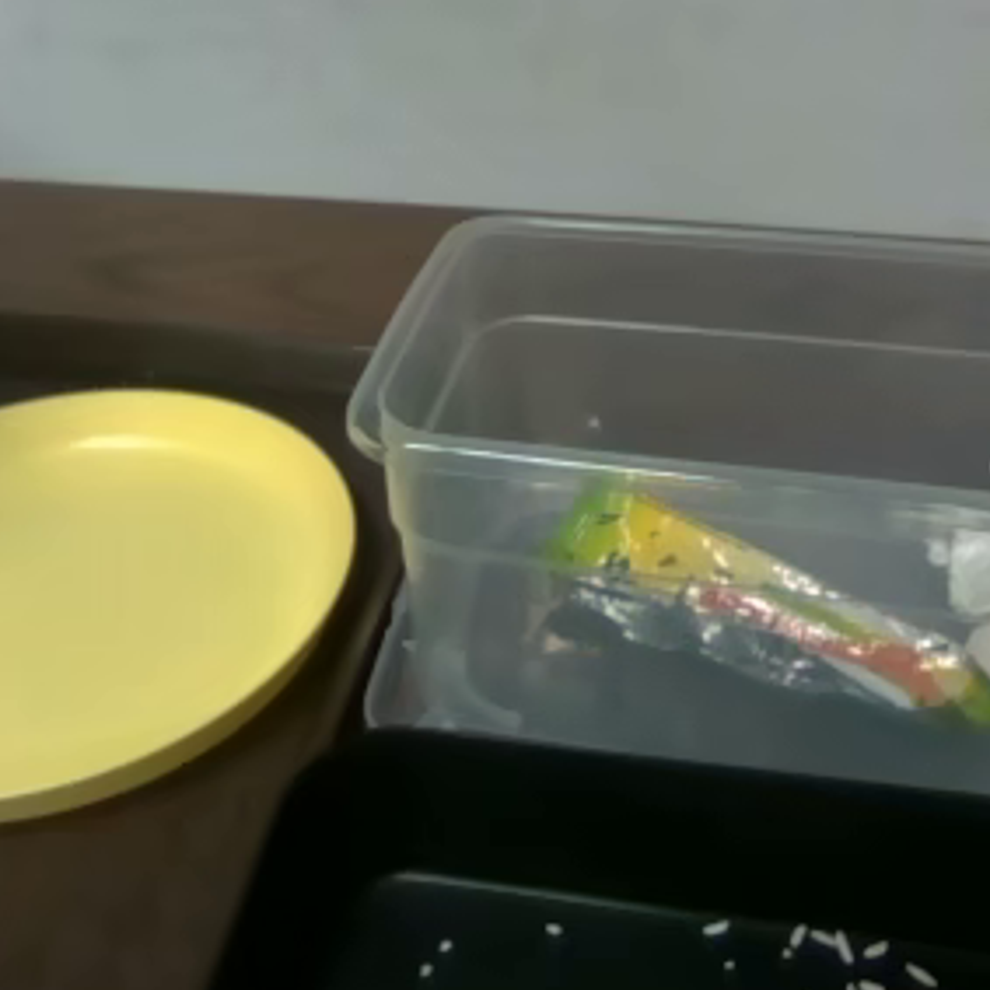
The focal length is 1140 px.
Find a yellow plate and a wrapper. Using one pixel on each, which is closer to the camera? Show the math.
Yellow plate: at (71, 564), depth ≈ 36.5 cm
Wrapper: at (676, 578), depth ≈ 27.7 cm
Compare the depths: 27.7 < 36.5
Closer to the camera: wrapper
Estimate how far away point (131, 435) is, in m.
0.41
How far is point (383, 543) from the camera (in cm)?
36.1
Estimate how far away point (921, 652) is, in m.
0.28
